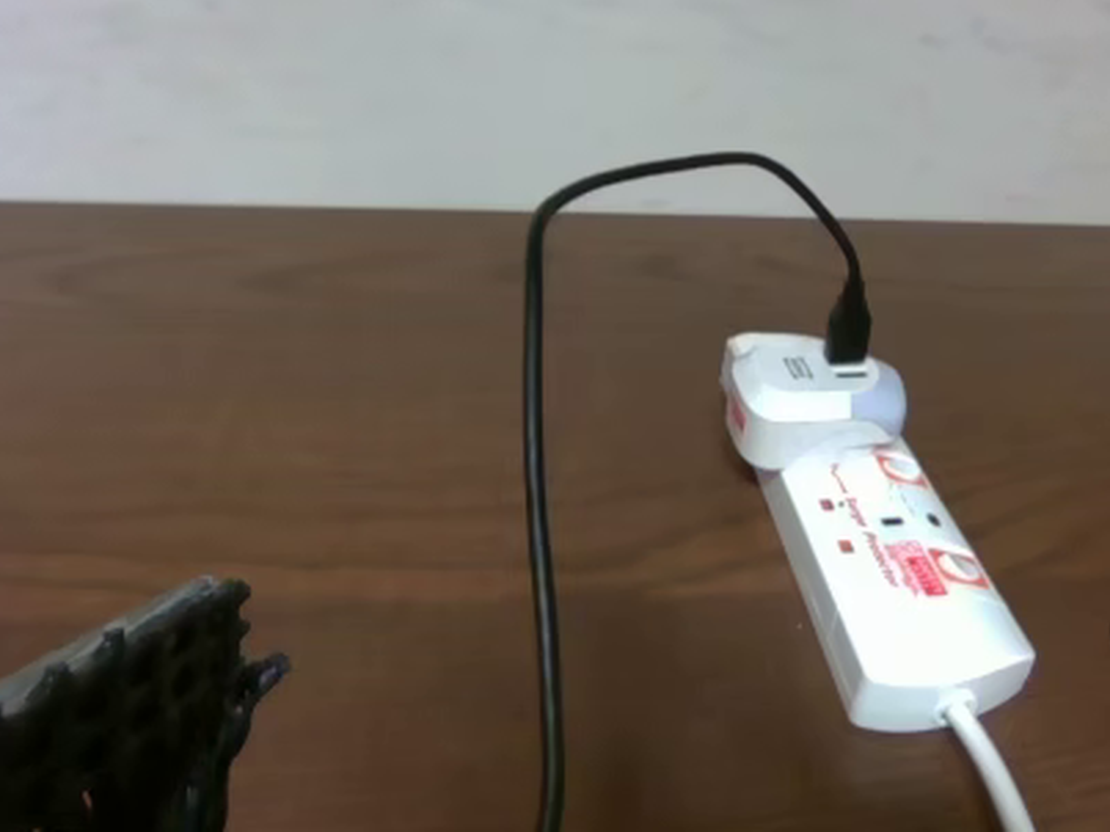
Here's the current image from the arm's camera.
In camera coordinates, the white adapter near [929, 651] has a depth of 28 cm.
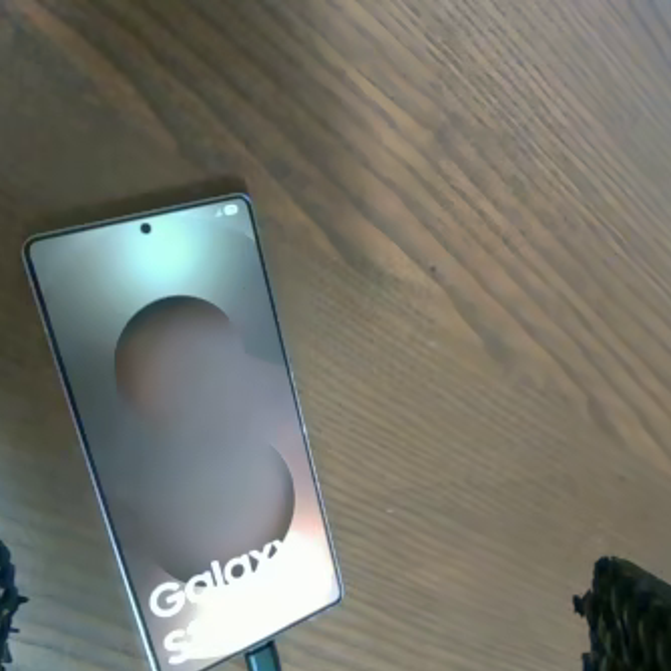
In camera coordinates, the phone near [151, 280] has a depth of 21 cm.
